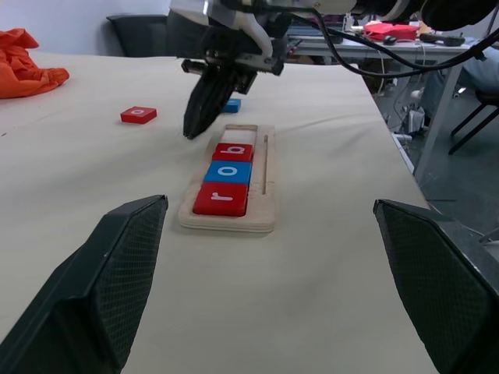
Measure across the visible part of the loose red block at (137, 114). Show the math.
Physical size ~ 3.9 cm
Edges: (121, 113), (156, 116)
Apparent size = sqrt((156 - 121)**2 + (116 - 113)**2) = 35 px
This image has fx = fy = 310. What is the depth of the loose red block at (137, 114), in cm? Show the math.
Depth = focal length * physical size / apparent size = 310 * 3.9 / 35 = 34.5 cm
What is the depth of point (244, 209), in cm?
19.7
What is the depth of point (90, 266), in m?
0.061
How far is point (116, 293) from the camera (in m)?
0.065
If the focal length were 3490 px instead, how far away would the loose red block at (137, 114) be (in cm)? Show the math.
Depth = focal length * physical size / apparent size = 3490 * 3.9 / 35 = 388.9 cm
